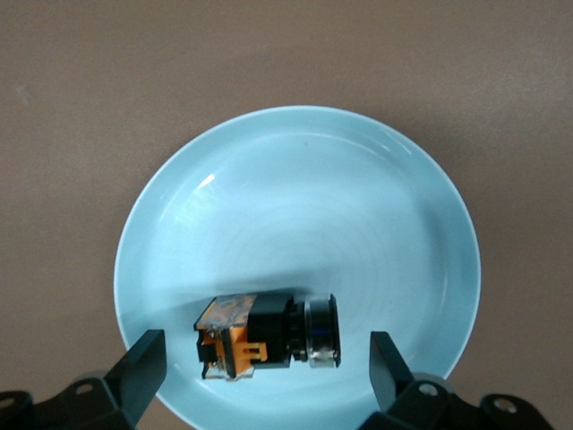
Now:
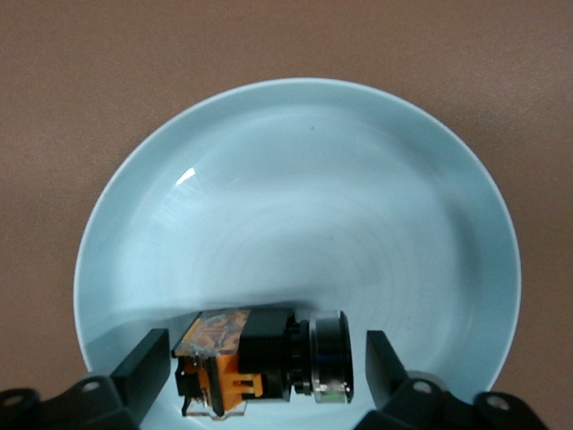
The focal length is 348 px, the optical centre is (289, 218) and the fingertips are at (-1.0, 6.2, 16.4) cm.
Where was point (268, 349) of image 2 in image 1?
[271, 324]
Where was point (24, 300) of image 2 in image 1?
[70, 288]
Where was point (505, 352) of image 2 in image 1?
[470, 329]
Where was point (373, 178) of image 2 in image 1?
[357, 184]
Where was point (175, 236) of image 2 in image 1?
[194, 234]
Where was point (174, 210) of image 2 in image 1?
[193, 212]
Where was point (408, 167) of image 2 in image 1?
[386, 175]
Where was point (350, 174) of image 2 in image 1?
[338, 180]
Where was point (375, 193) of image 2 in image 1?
[359, 196]
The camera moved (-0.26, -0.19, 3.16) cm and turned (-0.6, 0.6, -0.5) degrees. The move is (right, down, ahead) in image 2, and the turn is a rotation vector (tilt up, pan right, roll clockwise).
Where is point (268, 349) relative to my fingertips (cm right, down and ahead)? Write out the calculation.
Match in image 1: (271, 324)
Lens distortion: small
Without the rotation = (271, 324) rotated by (0.6, -0.6, 0.5) degrees = (266, 320)
Disparity in y = 320 - 349 = -29 px
Pixels from centre = 320 - 218 = 102 px
Depth = (focal length * move down - pixels from centre * move ahead) / disparity = (348 * (-0.19) - 102 * 3.16) / (-29) = (-66.12 - 322.32) / (-29) = -388.44 / (-29) = 13.4 cm
Right of the camera = (x - centre x) * depth / focal length = (268 - 289) * 13.4 / 348 = -0.8 cm
Down from the camera = (y - centre y) * depth / focal length = (349 - 218) * 13.4 / 348 = 5.0 cm
Offset = (right, down, depth) - fingertips = (-0.8, 5.0, 13.4) - (-1.0, 6.2, 16.4) = (0.2, -1.2, -3.0) cm
Would the fingertips close on that exact spot? maybe
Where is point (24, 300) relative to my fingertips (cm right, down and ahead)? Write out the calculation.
Match in image 1: (70, 288)
Lens distortion: small
Without the rotation = (70, 288) rotated by (0.6, -0.6, 0.5) degrees = (65, 283)
Disparity in x = 65 - 24 = 41 px
Pixels from centre = 65 - 289 = -224 px
Depth = (focal length * move right - pixels from centre * move ahead) / disparity = (348 * (-0.26) - (-224) * 3.16) / 41 = (-90.48 - (-707.84)) / 41 = 617.36 / 41 = 15.1 cm
Right of the camera = (x - centre x) * depth / focal length = (24 - 289) * 15.1 / 348 = -11.5 cm
Down from the camera = (y - centre y) * depth / focal length = (300 - 218) * 15.1 / 348 = 3.6 cm
Offset = (right, down, depth) - fingertips = (-11.5, 3.6, 15.1) - (-1.0, 6.2, 16.4) = (-10.5, -2.6, -1.3) cm
Would the fingertips close on that exact spot? no
